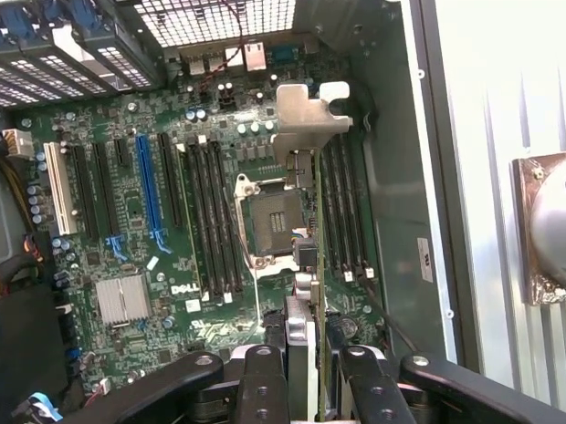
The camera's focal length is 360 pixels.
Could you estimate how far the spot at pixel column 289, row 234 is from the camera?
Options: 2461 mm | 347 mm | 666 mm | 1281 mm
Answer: 347 mm
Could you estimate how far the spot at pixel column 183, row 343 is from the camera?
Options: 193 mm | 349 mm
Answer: 349 mm
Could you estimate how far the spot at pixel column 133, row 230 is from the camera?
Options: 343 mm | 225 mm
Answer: 343 mm
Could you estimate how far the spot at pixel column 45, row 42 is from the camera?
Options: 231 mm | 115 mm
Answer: 231 mm
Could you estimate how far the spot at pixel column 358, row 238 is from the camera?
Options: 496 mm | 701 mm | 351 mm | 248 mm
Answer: 351 mm
